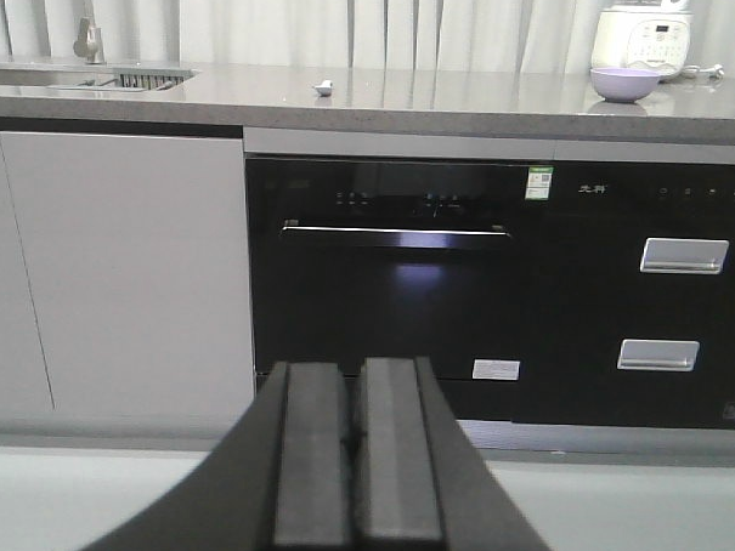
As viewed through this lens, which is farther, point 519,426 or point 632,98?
point 519,426

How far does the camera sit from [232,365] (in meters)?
1.331

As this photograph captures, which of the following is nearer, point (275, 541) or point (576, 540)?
point (275, 541)

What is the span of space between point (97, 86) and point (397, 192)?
2.240ft

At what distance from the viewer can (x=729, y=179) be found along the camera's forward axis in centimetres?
115.6

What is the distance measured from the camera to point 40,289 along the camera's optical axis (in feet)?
4.110

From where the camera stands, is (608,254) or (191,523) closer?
(191,523)

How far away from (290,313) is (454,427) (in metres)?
1.185

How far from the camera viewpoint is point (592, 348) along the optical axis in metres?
1.317

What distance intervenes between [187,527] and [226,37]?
177.4cm

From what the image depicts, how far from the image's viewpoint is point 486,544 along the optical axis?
7.0 centimetres

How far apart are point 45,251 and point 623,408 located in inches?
50.78

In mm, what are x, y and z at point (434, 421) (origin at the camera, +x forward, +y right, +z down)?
(94, 10, 23)

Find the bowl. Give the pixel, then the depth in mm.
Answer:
(625, 84), 1171 mm

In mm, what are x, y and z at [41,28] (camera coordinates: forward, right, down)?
(1633, -908, -690)

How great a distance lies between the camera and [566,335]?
1.302 metres

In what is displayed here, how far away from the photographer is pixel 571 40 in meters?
1.623

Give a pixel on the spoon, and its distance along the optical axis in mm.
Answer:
[323, 89], 1189 mm

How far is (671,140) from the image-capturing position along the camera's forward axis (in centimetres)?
112.0
